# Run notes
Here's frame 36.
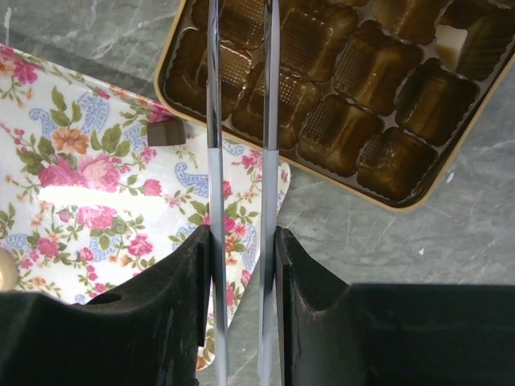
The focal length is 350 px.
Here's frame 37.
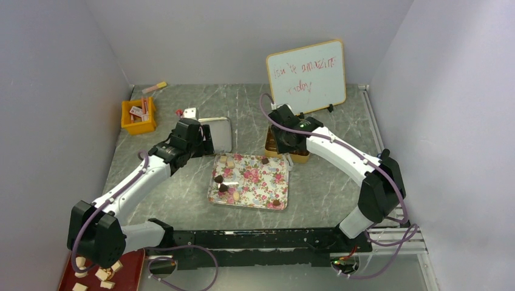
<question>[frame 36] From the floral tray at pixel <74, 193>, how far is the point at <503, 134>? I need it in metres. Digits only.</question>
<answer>0.333</answer>
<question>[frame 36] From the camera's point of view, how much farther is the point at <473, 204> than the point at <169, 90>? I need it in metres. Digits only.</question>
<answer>0.084</answer>
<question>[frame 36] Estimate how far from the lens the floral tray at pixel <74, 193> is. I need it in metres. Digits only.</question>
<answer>0.264</answer>
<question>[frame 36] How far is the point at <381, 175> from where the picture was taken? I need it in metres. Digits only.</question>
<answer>0.252</answer>
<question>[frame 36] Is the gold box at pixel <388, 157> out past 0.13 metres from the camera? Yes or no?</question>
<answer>Yes</answer>
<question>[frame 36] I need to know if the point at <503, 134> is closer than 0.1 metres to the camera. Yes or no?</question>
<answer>No</answer>
